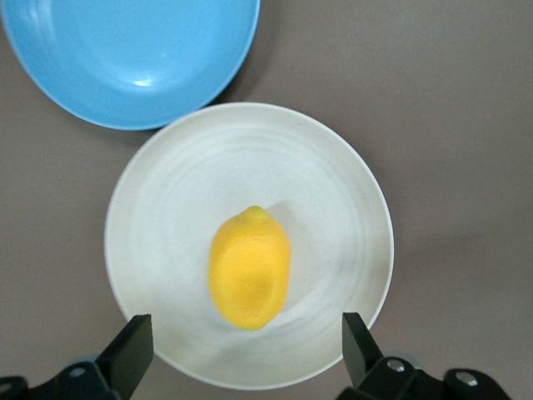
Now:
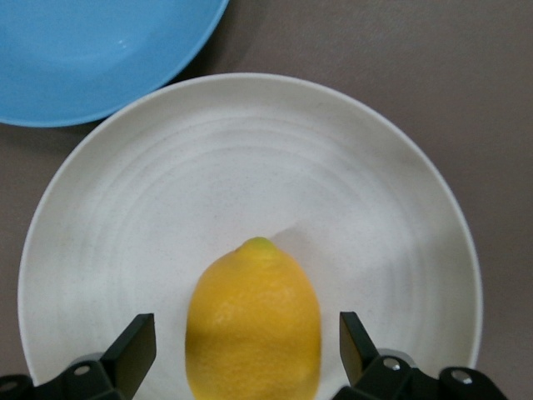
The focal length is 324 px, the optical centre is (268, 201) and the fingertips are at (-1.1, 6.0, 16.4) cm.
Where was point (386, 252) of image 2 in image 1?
[341, 223]
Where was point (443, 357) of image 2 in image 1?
[371, 291]
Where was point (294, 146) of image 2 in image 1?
[284, 149]
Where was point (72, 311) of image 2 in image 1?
[135, 249]
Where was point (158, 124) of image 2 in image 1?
[196, 130]
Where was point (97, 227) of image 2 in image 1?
[152, 195]
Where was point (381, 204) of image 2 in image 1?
[340, 191]
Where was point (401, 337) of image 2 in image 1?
[348, 280]
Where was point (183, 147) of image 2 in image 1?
[211, 145]
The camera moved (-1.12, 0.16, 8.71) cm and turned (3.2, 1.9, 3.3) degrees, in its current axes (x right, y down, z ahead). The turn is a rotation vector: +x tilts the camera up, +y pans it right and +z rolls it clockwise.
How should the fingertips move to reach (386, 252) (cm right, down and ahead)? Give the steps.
Same point in image 1: (341, 223)
Lens distortion: small
Without the rotation = (341, 223) rotated by (-3.2, -1.9, -3.3) degrees = (332, 237)
Parallax in x = 332 - 386 = -54 px
Pixels from centre = 332 - 268 = 64 px
Depth = (focal length * move right - pixels from centre * move ahead) / parallax = (324 * (-1.12) - 64 * 8.71) / (-54) = (-362.88 - 557.44) / (-54) = -920.32 / (-54) = 17.0 cm
Right of the camera = (x - centre x) * depth / focal length = (386 - 268) * 17.0 / 324 = 6.2 cm
Down from the camera = (y - centre y) * depth / focal length = (252 - 201) * 17.0 / 324 = 2.7 cm
Offset = (right, down, depth) - fingertips = (6.2, 2.7, 17.0) - (-1.1, 6.0, 16.4) = (7.3, -3.3, 0.6) cm
Between the fingers? no
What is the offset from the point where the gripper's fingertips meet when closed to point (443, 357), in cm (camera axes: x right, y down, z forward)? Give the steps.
Same point in image 1: (371, 291)
Lens distortion: small
Without the rotation = (371, 291) rotated by (-3.2, -1.9, -3.3) degrees = (366, 304)
Parallax in x = 366 - 443 = -77 px
Pixels from centre = 366 - 268 = 98 px
Depth = (focal length * move right - pixels from centre * move ahead) / parallax = (324 * (-1.12) - 98 * 8.71) / (-77) = (-362.88 - 853.58) / (-77) = -1216.46 / (-77) = 15.8 cm
Right of the camera ~ 8.7 cm
Down from the camera ~ 7.7 cm
Offset = (right, down, depth) - fingertips = (8.7, 7.7, 15.8) - (-1.1, 6.0, 16.4) = (9.8, 1.7, -0.6) cm
Between the fingers? no
